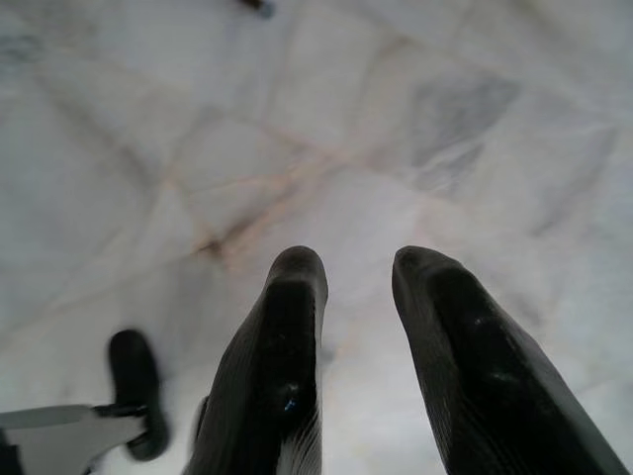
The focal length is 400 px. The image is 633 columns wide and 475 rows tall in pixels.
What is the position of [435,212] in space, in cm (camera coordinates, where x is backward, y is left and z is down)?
(-67.0, -19.9, -3.4)

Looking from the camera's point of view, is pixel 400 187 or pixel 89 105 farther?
pixel 89 105

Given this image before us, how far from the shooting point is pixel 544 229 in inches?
27.67

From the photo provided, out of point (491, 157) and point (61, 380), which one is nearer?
point (61, 380)

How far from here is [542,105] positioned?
0.783m

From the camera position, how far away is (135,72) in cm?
79.3

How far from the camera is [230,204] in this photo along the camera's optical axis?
669mm

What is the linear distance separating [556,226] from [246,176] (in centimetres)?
55.4

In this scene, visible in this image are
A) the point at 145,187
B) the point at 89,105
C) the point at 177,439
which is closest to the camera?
the point at 177,439

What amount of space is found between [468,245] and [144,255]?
536mm

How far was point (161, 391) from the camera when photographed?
2.028 ft

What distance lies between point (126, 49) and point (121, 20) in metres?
0.070

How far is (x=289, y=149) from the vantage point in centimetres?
69.1

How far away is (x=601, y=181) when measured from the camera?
762 millimetres

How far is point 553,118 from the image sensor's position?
78.0cm

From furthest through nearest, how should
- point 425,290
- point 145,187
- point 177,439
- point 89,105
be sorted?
point 89,105 → point 145,187 → point 177,439 → point 425,290

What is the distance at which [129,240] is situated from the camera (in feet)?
2.174

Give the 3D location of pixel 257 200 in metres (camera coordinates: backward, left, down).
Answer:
(-0.670, 0.100, -0.054)

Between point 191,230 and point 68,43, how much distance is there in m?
0.512

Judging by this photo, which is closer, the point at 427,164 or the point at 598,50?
the point at 427,164

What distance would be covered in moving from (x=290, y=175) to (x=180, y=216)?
0.643 feet

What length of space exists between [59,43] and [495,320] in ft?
3.341

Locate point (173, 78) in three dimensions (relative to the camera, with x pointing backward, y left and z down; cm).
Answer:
(-77.7, 28.1, -30.1)
